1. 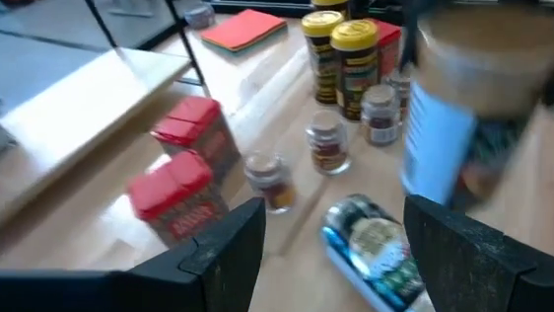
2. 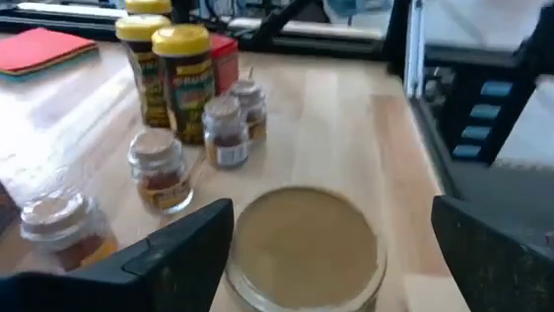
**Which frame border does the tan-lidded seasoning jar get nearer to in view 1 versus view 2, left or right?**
Right.

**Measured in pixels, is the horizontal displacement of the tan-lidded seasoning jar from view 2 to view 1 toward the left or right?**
Right.

